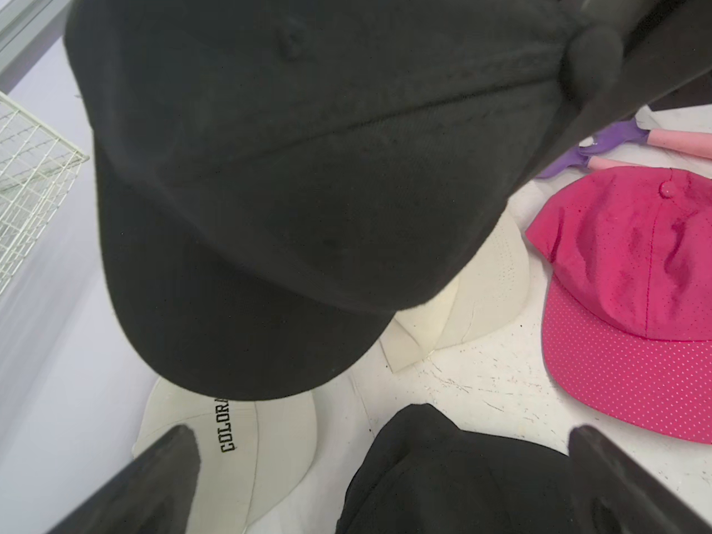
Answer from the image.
For someone facing the camera, would it be right to tell them the hot pink cap at pixel (x=679, y=273) is on their left compared to the black cap at pixel (x=327, y=106)?
yes
If a person described the hot pink cap at pixel (x=679, y=273) as being to the left of the black cap at pixel (x=327, y=106) here, did they get it right?
no
Towing the black cap at pixel (x=327, y=106) and the hot pink cap at pixel (x=679, y=273) away from the lens together, is the black cap at pixel (x=327, y=106) the trailing one?
yes
